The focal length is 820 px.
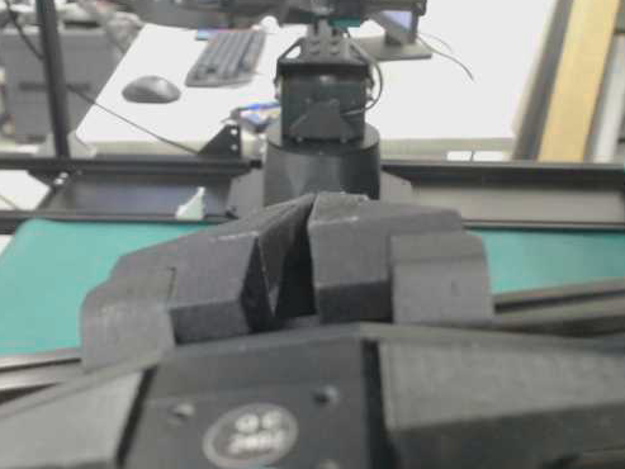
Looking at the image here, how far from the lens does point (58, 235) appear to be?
0.68 metres

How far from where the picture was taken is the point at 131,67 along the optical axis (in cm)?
112.0

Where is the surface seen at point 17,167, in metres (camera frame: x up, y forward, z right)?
(0.064, 0.799, -0.285)

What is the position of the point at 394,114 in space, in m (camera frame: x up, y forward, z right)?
(0.167, 1.160, 0.115)

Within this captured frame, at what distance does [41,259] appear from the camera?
64.4 centimetres

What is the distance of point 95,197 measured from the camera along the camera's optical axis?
76.2 cm

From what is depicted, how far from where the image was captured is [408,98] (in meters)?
1.23

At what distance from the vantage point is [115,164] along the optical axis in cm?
81.9

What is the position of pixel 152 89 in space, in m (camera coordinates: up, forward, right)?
(0.180, 1.029, -0.198)

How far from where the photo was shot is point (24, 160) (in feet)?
2.64

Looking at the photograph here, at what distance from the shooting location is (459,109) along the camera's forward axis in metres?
1.23

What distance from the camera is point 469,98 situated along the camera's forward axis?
4.222ft
